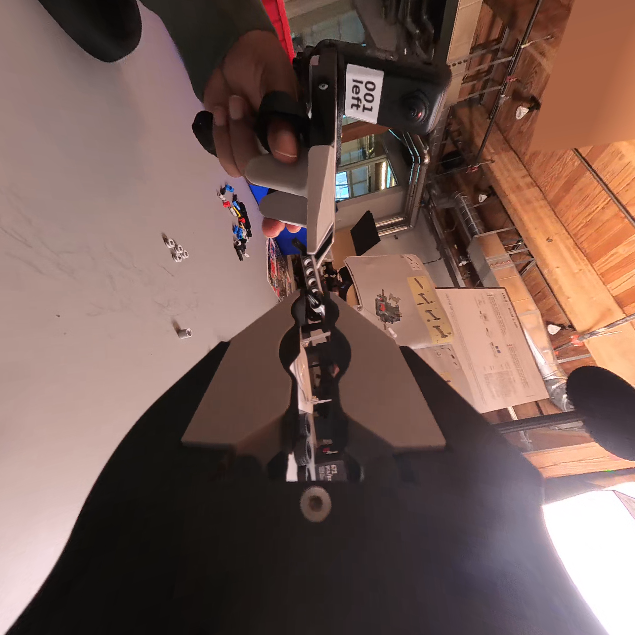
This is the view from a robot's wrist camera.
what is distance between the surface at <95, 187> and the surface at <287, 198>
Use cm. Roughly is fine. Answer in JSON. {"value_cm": 12}
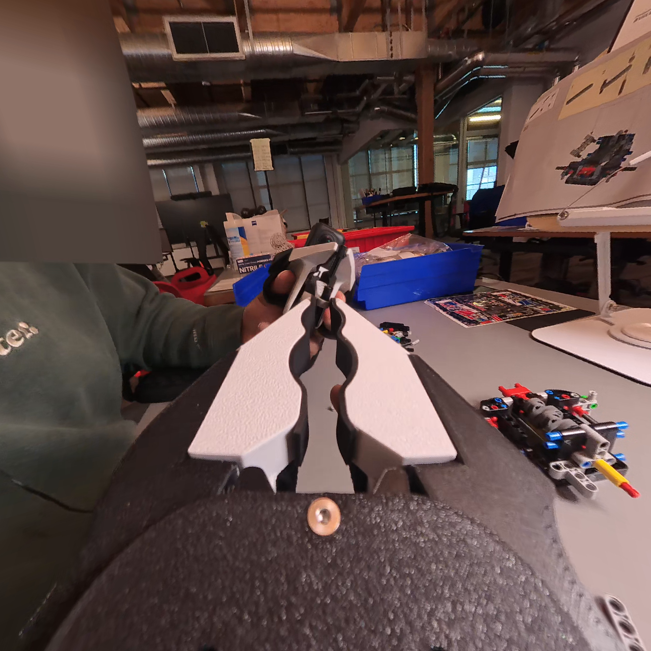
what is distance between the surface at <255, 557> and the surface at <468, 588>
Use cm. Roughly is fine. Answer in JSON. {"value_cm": 3}
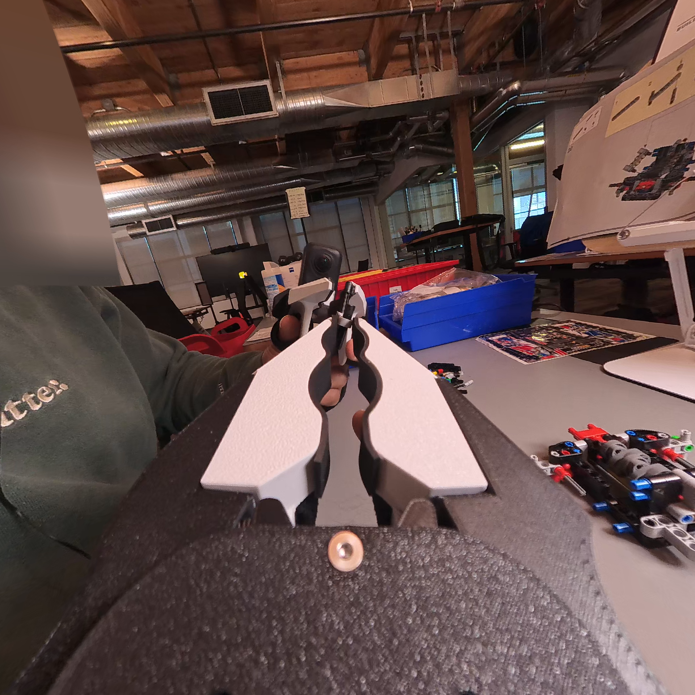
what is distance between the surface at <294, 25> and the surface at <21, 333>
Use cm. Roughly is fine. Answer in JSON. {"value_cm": 339}
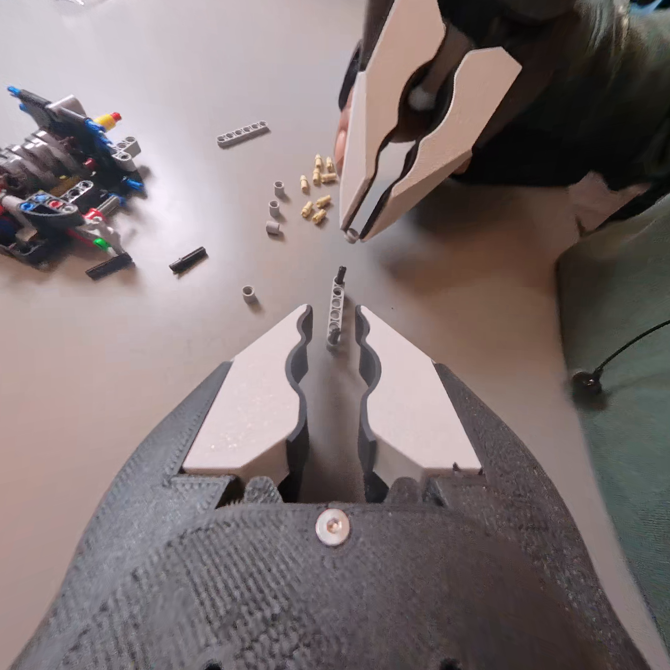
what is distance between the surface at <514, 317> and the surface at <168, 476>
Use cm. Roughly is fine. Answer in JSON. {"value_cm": 22}
